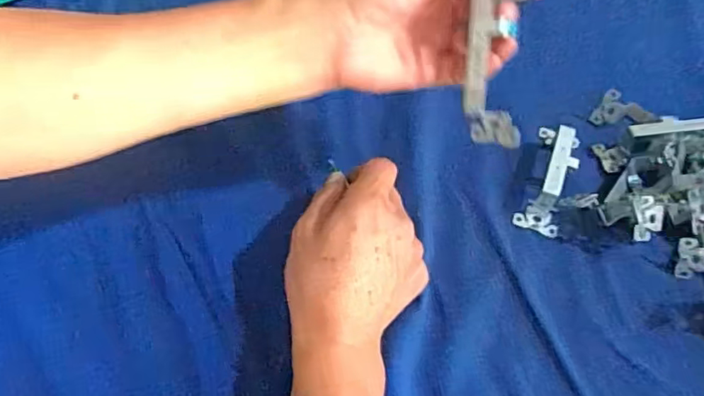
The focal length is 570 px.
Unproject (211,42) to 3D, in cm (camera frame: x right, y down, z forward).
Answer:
(-7.8, -8.7, 31.5)

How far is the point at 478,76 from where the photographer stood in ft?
1.088

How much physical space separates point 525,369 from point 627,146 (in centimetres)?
21.2

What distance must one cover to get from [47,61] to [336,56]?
0.152 m

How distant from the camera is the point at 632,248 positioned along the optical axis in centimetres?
41.6

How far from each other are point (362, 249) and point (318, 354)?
2.56 inches

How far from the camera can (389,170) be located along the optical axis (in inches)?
14.87

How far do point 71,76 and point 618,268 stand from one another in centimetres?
37.5

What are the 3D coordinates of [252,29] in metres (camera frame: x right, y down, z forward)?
(-0.056, -0.095, 0.319)

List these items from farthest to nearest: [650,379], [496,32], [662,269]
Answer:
[662,269] > [650,379] > [496,32]

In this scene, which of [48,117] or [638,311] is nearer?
[48,117]

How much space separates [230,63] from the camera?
0.318m

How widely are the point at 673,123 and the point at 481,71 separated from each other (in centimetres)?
21.7

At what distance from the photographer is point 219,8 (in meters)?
0.320

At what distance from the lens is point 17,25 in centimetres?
29.0

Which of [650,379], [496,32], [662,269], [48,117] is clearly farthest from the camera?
[662,269]

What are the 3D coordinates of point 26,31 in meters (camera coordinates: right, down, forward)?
(-0.167, -0.086, 0.290)

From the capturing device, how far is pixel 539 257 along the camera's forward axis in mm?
416

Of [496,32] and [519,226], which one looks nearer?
[496,32]

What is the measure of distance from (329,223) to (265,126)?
0.149 meters

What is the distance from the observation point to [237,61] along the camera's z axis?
31.9 cm

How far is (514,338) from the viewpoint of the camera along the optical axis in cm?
38.5

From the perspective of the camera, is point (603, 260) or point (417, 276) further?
point (603, 260)
